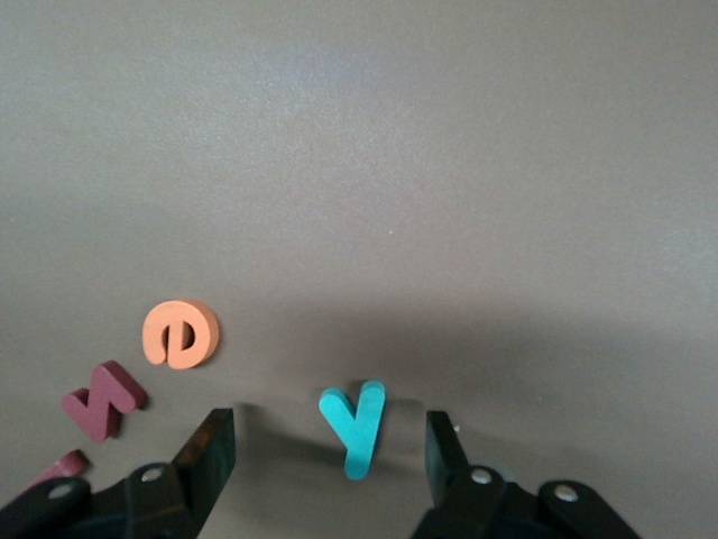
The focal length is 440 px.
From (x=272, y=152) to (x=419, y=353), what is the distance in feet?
0.296

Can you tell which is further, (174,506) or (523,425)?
(523,425)

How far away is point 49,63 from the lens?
0.159 m

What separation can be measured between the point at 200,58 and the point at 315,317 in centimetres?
10.3

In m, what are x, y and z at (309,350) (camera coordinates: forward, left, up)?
(0.161, 0.020, -0.029)

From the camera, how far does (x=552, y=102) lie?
0.150m

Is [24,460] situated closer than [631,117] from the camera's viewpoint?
No

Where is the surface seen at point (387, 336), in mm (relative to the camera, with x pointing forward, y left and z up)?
(159, -9, -24)

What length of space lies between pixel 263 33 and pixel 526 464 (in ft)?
0.602

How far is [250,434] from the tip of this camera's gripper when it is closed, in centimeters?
3.2

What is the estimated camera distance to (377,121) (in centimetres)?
15.4

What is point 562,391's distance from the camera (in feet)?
0.513

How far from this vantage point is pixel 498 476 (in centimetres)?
11.0

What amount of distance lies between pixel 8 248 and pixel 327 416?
5.42 inches

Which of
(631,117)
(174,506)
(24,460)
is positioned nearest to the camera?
(174,506)

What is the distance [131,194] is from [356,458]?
0.127 m

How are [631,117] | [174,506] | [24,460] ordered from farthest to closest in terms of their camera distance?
[24,460], [631,117], [174,506]

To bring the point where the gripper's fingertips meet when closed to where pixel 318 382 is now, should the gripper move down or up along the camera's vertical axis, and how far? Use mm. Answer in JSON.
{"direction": "up", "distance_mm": 18}

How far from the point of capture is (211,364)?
16.4 cm

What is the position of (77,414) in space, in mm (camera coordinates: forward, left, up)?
(160, 106, -54)

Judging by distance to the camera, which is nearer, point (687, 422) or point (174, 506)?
point (174, 506)

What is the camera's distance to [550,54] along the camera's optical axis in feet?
0.488

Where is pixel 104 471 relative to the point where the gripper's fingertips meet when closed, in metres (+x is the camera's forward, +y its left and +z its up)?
(0.006, 0.091, -0.019)

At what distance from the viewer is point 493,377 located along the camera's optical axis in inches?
6.20

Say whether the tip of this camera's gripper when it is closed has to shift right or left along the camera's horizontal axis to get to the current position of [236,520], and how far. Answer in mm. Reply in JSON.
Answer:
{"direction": "left", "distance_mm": 38}

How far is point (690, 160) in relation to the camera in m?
0.148
